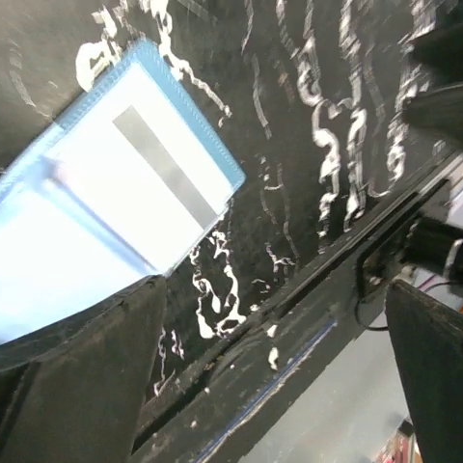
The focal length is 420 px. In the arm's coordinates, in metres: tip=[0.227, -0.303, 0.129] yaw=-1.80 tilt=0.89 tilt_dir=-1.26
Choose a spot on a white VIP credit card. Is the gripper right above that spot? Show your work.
White VIP credit card: pixel (104, 203)
Where the gripper would land: (120, 203)
Error right in the image ≈ -0.009 m
Error up in the image ≈ 0.002 m
Image right, in the arm's axes = (cos(yaw), sin(yaw)) = (cos(-1.80), sin(-1.80)) = (-0.227, -0.974)
Image up, in the arm's axes = (-sin(yaw), cos(yaw)) = (0.974, -0.227)
Move = error right × image right + error up × image up = -0.009 × (-0.227, -0.974) + 0.002 × (0.974, -0.227) = (0.004, 0.008) m
Target = tip + move = (0.227, -0.303) + (0.004, 0.008) = (0.231, -0.295) m
Length of the move = √(0.004² + 0.008²) = 0.009 m
Lined up (within 0.02 m)? 0.009 < 0.02, so yes
